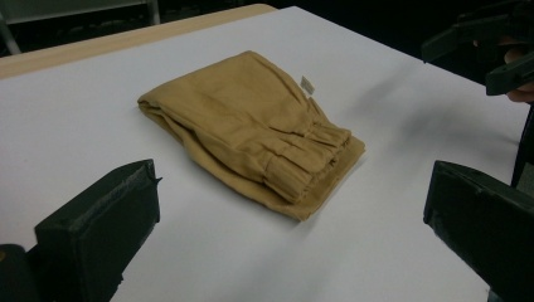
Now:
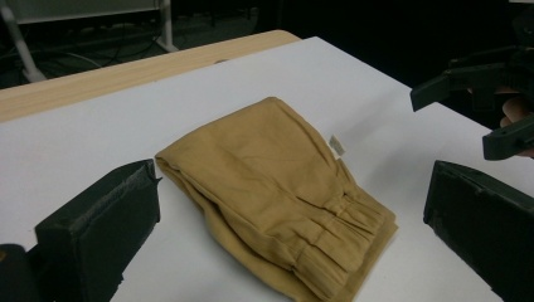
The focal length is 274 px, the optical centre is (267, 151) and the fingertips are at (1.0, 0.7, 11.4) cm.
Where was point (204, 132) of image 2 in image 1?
[183, 81]
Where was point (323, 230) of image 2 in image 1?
[289, 146]
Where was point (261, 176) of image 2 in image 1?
[235, 112]
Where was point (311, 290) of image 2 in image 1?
[280, 194]
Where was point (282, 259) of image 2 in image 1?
[253, 171]
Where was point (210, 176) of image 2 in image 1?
[187, 110]
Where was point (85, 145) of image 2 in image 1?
[71, 96]
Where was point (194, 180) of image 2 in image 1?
[171, 111]
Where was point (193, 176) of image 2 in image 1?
[170, 108]
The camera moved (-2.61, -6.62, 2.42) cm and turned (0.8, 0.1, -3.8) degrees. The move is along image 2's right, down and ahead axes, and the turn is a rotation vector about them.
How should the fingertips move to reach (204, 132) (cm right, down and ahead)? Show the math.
Match in image 1: (183, 81)
Lens distortion: small
Corrected for the turn = (183, 81) rotated by (-0.8, -0.1, 3.8) degrees = (187, 80)
Parallax in y = 80 - 132 = -52 px
Pixels from centre = 80 - 151 = -71 px
Depth = (focal length * move down - pixels from centre * move ahead) / parallax = (274 * (-6.62) - (-71) * 2.42) / (-52) = (-1813.88 - (-171.82)) / (-52) = -1642.06 / (-52) = 31.6 cm
Right of the camera = (x - centre x) * depth / focal length = (204 - 267) * 31.6 / 274 = -7.3 cm
Down from the camera = (y - centre y) * depth / focal length = (132 - 151) * 31.6 / 274 = -2.2 cm
From the fingertips = (right, down, depth) - fingertips = (-7.3, -2.2, 31.6) - (1.0, 0.7, 11.4) = (-8.3, -2.9, 20.2) cm
Would the fingertips close on that exact spot? no
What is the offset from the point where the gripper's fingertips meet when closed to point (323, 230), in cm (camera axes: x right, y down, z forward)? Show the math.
Match in image 1: (289, 146)
Lens distortion: small
Corrected for the turn = (289, 146) rotated by (-0.8, -0.1, 3.8) degrees = (289, 151)
Parallax in y = 151 - 230 = -79 px
Pixels from centre = 151 - 151 = 0 px
Depth = (focal length * move down - pixels from centre * move ahead) / parallax = (274 * (-6.62) - 0 * 2.42) / (-79) = (-1813.88 - 0) / (-79) = -1813.88 / (-79) = 23.0 cm
Right of the camera = (x - centre x) * depth / focal length = (323 - 267) * 23.0 / 274 = 4.7 cm
Down from the camera = (y - centre y) * depth / focal length = (230 - 151) * 23.0 / 274 = 6.6 cm
From the fingertips = (right, down, depth) - fingertips = (4.7, 6.6, 23.0) - (1.0, 0.7, 11.4) = (3.7, 5.9, 11.6) cm
Would the fingertips close on that exact spot? no
